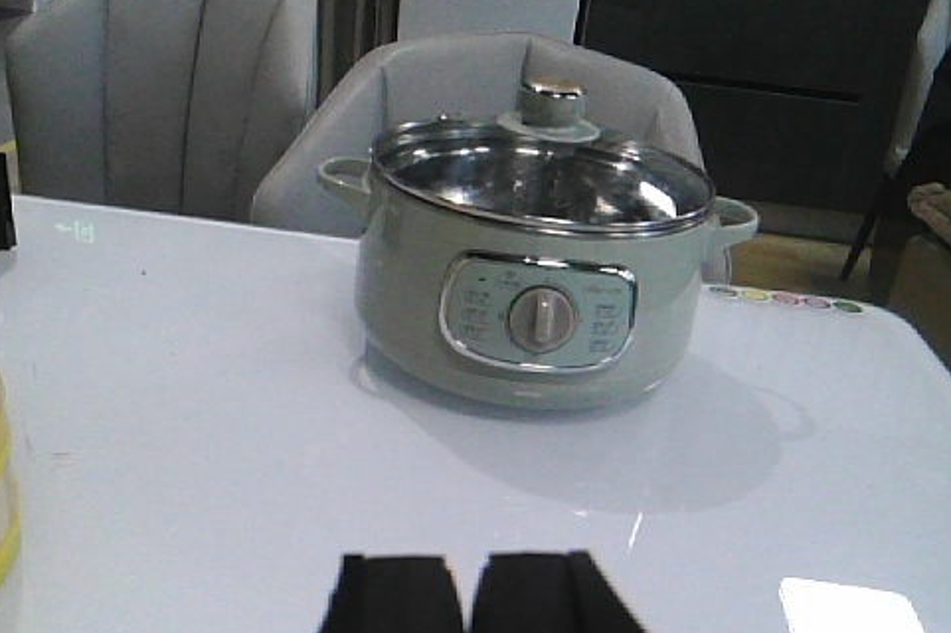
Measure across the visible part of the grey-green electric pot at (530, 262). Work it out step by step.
Real size ≈ 18.2 cm
Opposite edges: (527, 406), (541, 133)
Size in pixels = √((541 − 527)² + (406 − 133)²) = 273 px
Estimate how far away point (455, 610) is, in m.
0.11
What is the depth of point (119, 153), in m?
1.53
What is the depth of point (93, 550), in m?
0.49
